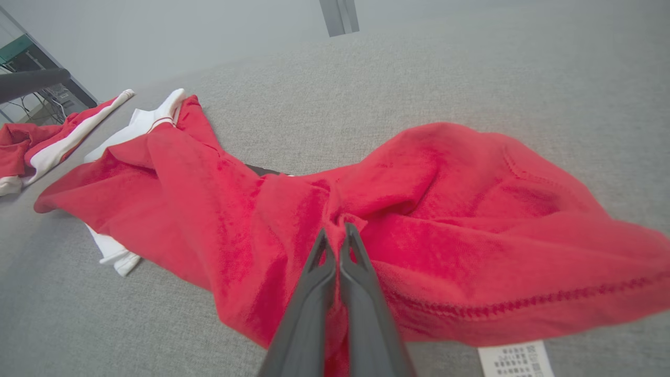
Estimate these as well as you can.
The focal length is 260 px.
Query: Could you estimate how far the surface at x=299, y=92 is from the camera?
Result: Roughly 25.0 cm.
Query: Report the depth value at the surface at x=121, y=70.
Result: 82.3 cm from the camera.
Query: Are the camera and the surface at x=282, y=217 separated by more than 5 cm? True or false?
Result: true
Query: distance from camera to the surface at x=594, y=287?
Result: Maybe 8.8 cm.
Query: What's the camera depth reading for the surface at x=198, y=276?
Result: 15.1 cm or so.
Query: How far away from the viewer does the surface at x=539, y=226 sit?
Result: About 10.5 cm.
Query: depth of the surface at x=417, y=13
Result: Approximately 52.9 cm.
